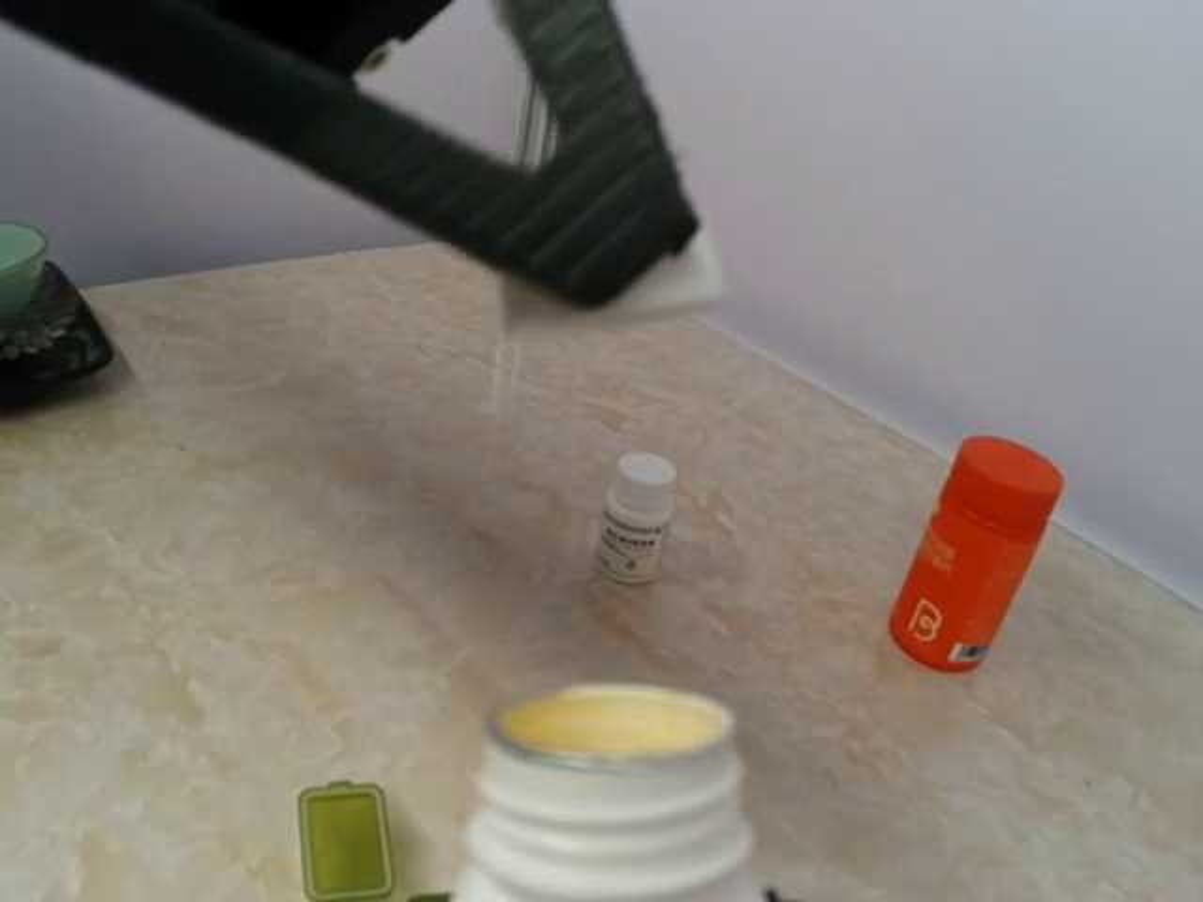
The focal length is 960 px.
[request] How far away from the viewer does the small capped white bottle at <638, 517> sit?
[reply] 17.9 inches
[request] I need the length of the orange bottle at <980, 555>.
[reply] 4.6 inches
[request] how wide would u say the orange bottle at <980, 555> is
[reply] 2.0 inches
[request] Give the depth of the orange bottle at <980, 555> relative to the camera.
[reply] 16.5 inches
[request] How far apart are the orange bottle at <980, 555> and the small capped white bottle at <638, 517> in real space, point to point?
[reply] 6.3 inches
